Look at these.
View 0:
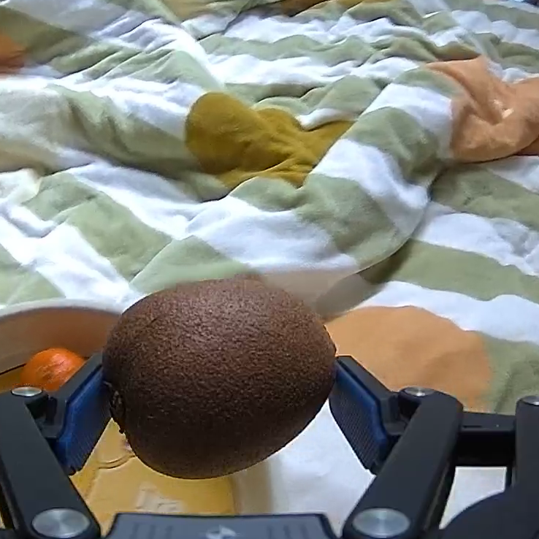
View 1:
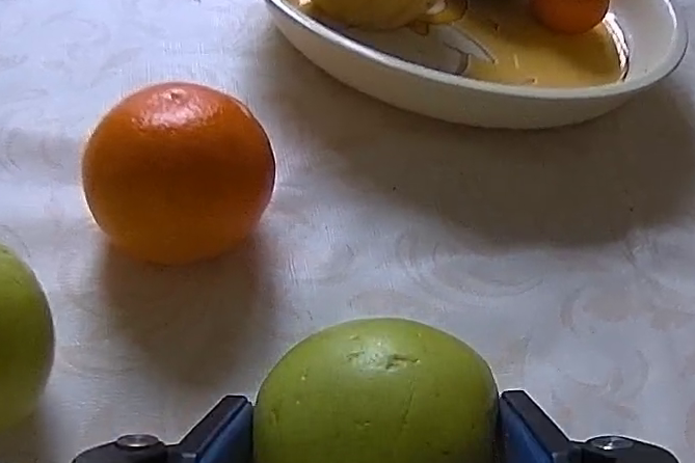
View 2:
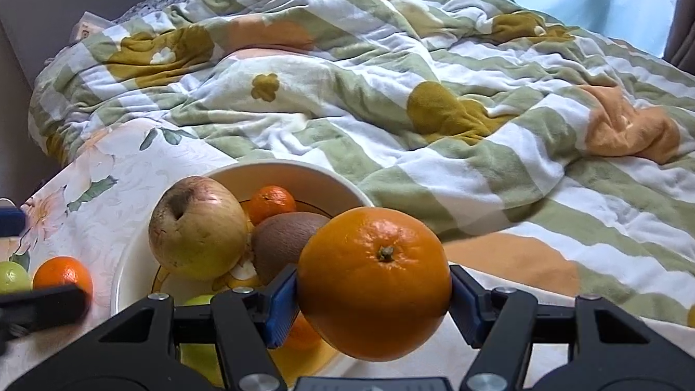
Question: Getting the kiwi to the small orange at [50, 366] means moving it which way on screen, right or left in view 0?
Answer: left

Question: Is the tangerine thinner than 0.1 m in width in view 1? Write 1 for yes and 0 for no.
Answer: 1

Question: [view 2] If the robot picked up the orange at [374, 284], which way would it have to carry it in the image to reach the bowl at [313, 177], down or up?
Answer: up

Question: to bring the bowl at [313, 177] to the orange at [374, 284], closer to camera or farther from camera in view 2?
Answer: closer

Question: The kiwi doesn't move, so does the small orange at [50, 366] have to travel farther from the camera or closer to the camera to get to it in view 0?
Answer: closer

